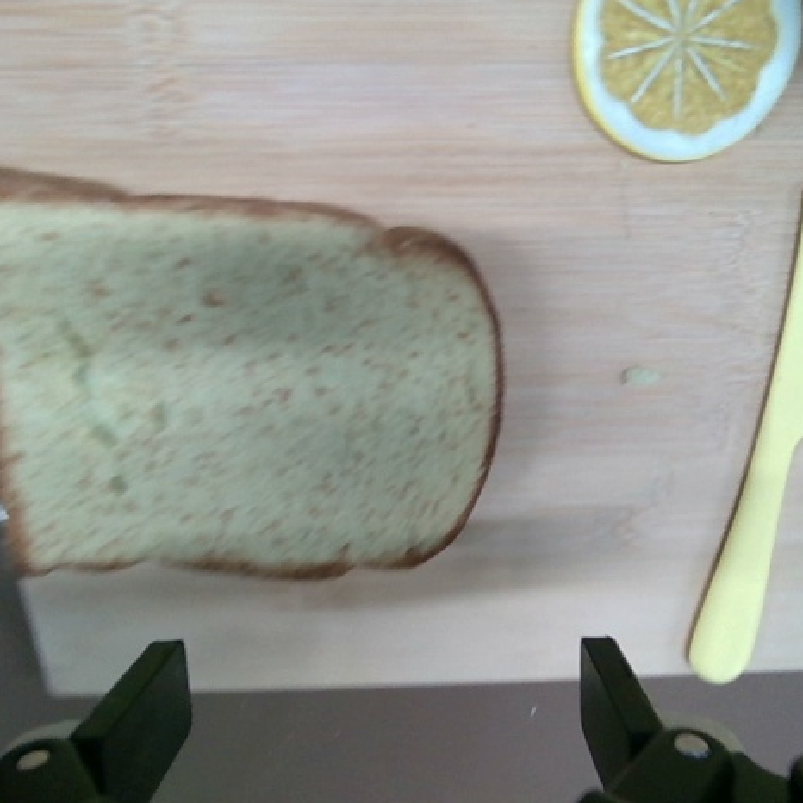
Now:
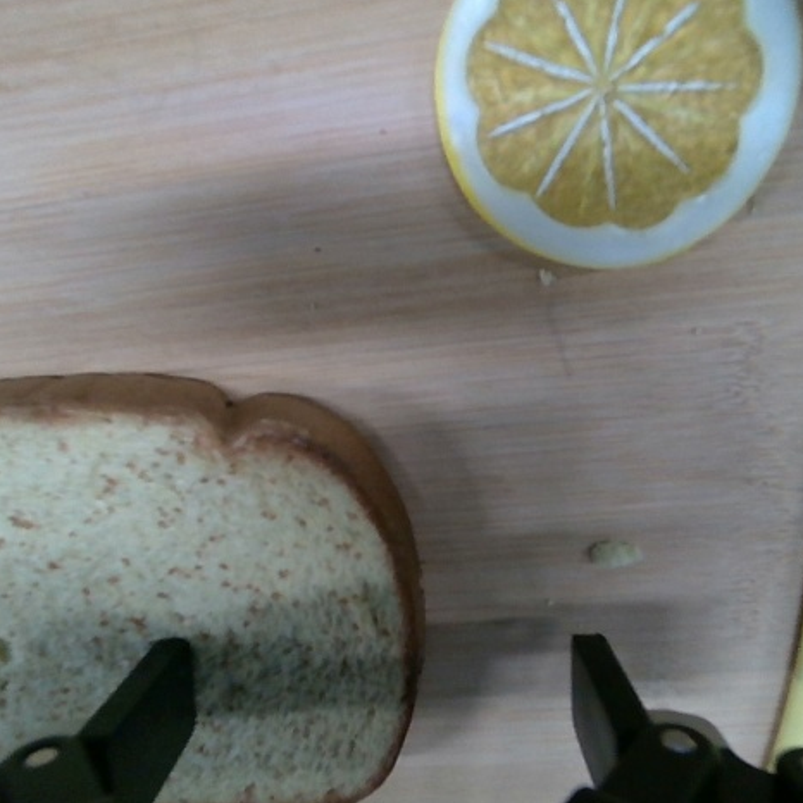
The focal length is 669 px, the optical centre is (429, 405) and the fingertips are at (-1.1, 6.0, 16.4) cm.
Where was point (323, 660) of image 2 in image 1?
[428, 429]
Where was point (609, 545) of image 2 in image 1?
[637, 370]
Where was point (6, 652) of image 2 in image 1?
[166, 418]
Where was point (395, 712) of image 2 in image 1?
[475, 476]
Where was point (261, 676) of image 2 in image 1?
[376, 444]
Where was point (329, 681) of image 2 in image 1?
[429, 449]
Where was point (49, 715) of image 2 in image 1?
[188, 479]
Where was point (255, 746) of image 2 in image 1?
[359, 508]
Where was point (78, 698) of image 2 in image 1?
[218, 463]
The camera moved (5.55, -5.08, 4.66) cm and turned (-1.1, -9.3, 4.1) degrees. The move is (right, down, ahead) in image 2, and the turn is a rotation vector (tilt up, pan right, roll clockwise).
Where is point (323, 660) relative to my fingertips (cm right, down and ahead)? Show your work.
In image 1: (428, 429)
Lens distortion: small
With the camera's turn undone = (428, 429) rotated by (1.1, 9.3, -4.1) degrees = (539, 412)
Disparity in y = 412 − 660 = -248 px
Pixels from centre = 412 − 405 = 7 px
Depth = (focal length × move down − pixels from centre × move ahead) / disparity = (669 × (-5.08) − 7 × 4.66) / (-248) = (-3398.52 − 32.62) / (-248) = -3431.14 / (-248) = 13.8 cm
Right of the camera = (x − centre x) × depth / focal length = (323 − 429) × 13.8 / 669 = -2.2 cm
Down from the camera = (y − centre y) × depth / focal length = (660 − 405) × 13.8 / 669 = 5.3 cm
From the fingertips = (right, down, depth) − fingertips = (-2.2, 5.3, 13.8) − (-1.1, 6.0, 16.4) = (-1.1, -0.7, -2.6) cm
Is that point where the fingertips would close? maybe
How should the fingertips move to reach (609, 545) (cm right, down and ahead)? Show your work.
In image 1: (637, 370)
Lens distortion: small
With the camera's turn undone = (637, 370) rotated by (1.1, 9.3, -4.1) degrees = (760, 334)
Disparity in y = 334 − 545 = -211 px
Pixels from centre = 334 − 405 = -71 px
Depth = (focal length × move down − pixels from centre × move ahead) / disparity = (669 × (-5.08) − (-71) × 4.66) / (-211) = (-3398.52 − (-330.86)) / (-211) = -3067.66 / (-211) = 14.5 cm
Right of the camera = (x − centre x) × depth / focal length = (609 − 429) × 14.5 / 669 = 3.9 cm
Down from the camera = (y − centre y) × depth / focal length = (545 − 405) × 14.5 / 669 = 3.0 cm
From the fingertips = (right, down, depth) − fingertips = (3.9, 3.0, 14.5) − (-1.1, 6.0, 16.4) = (5.0, -3.0, -1.9) cm
Is that point where the fingertips would close? no
